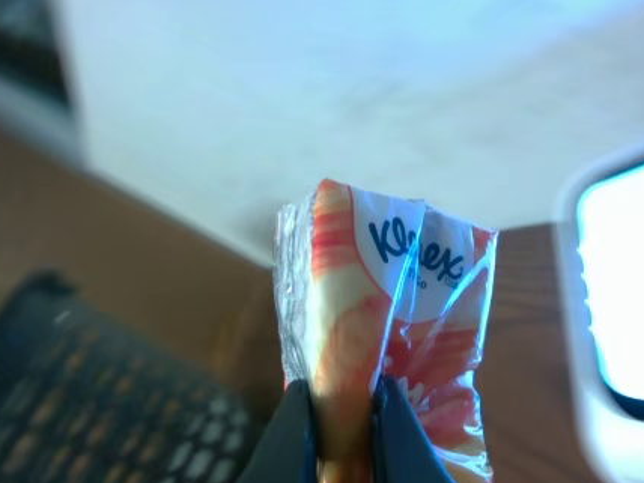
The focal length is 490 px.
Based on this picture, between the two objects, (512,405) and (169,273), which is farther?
(169,273)

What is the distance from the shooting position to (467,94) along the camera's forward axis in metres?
0.244

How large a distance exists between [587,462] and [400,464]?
203mm

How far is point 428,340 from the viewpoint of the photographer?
0.107 metres

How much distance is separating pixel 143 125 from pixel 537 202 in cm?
39.2

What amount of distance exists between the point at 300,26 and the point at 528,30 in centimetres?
11.7

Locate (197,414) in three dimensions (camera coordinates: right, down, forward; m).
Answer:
(-0.113, 0.158, 0.449)

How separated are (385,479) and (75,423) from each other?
406 mm

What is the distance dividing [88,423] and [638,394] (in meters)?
0.395

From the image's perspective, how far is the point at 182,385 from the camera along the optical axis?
455mm

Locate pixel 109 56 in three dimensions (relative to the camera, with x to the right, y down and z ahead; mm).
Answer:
(-171, -149, 397)

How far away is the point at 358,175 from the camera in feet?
1.252

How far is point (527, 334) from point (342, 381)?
23.5 centimetres

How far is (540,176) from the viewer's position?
10.87 inches

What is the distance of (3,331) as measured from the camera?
37.0 centimetres

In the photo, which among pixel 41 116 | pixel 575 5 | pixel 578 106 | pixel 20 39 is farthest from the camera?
pixel 41 116

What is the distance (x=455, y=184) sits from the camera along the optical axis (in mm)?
327

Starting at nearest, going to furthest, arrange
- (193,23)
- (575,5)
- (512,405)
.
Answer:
(575,5) → (512,405) → (193,23)

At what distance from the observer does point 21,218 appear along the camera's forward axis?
782 millimetres

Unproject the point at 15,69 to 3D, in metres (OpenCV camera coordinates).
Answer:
(-0.461, -0.259, 0.743)

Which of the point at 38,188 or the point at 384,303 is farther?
the point at 38,188

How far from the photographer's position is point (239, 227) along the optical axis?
28.16 inches

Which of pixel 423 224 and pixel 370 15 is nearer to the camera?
pixel 423 224
